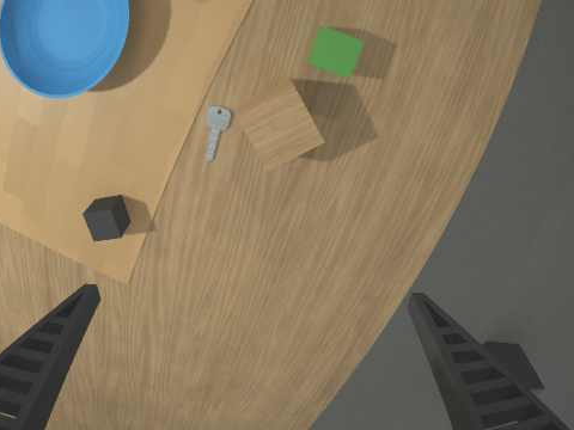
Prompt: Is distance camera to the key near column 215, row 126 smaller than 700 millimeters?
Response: yep

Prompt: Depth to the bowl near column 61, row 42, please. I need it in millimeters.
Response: 257 millimeters

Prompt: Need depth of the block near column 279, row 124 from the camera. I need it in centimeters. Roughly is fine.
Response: 27 centimeters

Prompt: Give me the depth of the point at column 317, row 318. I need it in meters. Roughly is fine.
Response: 0.43 meters

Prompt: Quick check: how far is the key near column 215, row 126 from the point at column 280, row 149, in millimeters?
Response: 71 millimeters

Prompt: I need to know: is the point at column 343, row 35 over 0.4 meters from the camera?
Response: nope

